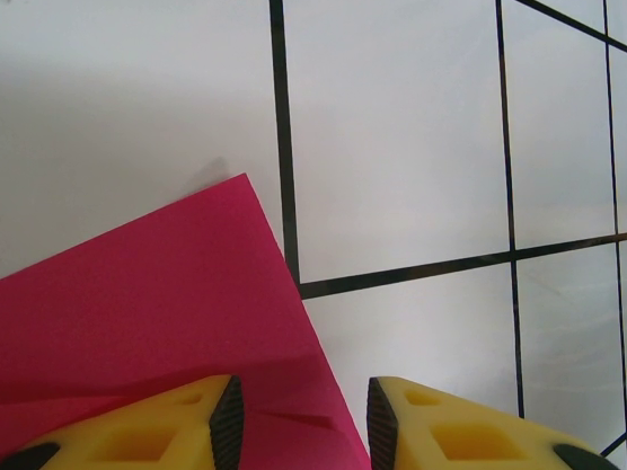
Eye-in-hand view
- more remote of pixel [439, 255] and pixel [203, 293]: pixel [439, 255]
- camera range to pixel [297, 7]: 4.3 inches
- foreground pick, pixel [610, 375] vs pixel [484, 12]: pixel [484, 12]
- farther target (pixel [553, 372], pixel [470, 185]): pixel [553, 372]
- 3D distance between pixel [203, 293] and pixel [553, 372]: 6.2 inches
